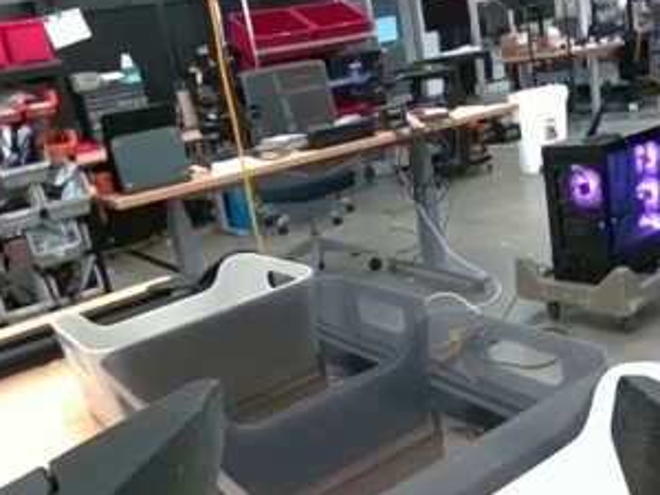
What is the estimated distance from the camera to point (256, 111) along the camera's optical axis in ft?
8.891

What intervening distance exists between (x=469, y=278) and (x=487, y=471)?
2.440 meters

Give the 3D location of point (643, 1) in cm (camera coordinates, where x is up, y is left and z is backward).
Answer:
(154.4, -197.1, -448.9)

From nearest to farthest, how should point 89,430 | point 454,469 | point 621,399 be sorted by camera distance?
1. point 621,399
2. point 454,469
3. point 89,430

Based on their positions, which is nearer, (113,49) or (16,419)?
(16,419)

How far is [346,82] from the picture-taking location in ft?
10.948

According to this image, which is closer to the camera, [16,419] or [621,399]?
[621,399]

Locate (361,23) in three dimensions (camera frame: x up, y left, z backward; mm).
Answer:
(1111, -161, -3594)

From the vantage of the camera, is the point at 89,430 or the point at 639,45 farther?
the point at 639,45

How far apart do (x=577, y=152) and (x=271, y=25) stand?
1.786 meters

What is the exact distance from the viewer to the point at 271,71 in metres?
2.776

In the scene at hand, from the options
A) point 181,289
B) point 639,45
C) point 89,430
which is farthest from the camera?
point 639,45

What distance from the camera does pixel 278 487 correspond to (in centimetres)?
42.2

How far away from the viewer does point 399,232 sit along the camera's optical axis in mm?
3379

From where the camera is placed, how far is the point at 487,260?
9.474 ft

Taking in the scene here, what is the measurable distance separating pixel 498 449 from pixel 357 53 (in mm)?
3307

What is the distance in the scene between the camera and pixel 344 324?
57.4cm

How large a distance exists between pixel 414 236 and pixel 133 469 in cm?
325.3

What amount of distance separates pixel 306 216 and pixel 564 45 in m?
2.293

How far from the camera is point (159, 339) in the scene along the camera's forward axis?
50.9 cm

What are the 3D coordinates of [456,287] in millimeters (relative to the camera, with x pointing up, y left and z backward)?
(-155, -491, -2746)

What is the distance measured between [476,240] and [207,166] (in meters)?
1.459

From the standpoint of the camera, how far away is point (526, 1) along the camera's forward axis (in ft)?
14.316
